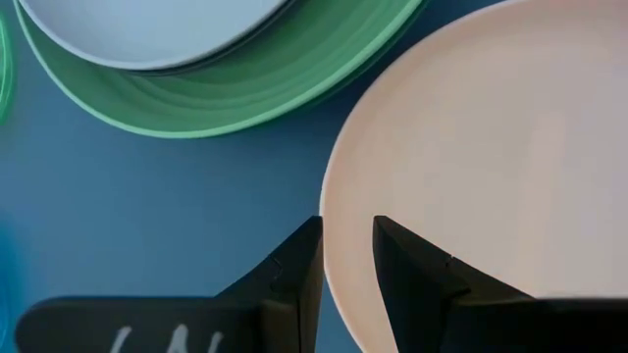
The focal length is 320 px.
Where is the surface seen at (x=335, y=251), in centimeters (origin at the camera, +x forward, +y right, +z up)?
(15.4, 0.9, -3.5)

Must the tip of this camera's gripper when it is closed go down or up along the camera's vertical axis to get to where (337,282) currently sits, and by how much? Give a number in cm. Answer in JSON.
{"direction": "down", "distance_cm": 3.0}

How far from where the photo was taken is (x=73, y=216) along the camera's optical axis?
232 mm

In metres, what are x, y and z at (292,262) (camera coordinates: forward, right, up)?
(0.071, -0.005, -0.019)

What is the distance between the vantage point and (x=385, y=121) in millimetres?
153

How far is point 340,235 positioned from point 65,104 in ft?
0.747

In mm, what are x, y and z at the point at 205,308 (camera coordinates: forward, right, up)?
(34, -12, -14)

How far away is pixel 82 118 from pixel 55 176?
0.052 metres

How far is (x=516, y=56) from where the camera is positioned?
0.140m

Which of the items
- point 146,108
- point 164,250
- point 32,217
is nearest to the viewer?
point 146,108

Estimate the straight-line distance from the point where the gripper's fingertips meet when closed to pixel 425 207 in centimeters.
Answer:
6.4

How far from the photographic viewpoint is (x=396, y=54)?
158mm

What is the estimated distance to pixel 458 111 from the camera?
0.492 feet

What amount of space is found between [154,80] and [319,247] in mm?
140

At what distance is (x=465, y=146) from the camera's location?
151mm

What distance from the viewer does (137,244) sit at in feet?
0.701

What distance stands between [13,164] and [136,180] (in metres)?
0.128

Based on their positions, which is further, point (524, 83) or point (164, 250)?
point (164, 250)

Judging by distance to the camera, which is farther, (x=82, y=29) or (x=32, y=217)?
(x=32, y=217)

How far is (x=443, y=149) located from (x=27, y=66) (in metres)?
0.307

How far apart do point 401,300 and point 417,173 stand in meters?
0.089

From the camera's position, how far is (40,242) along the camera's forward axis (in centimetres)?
24.3

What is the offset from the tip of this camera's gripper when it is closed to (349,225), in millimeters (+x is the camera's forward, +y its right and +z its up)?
(47, 6, -3)

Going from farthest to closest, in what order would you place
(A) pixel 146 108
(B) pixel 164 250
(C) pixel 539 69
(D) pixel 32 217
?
1. (D) pixel 32 217
2. (B) pixel 164 250
3. (A) pixel 146 108
4. (C) pixel 539 69

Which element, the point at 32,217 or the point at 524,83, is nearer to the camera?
the point at 524,83

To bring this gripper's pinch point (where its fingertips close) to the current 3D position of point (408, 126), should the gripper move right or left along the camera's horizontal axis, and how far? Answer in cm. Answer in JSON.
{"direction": "right", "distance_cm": 3.4}

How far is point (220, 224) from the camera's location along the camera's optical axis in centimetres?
19.3
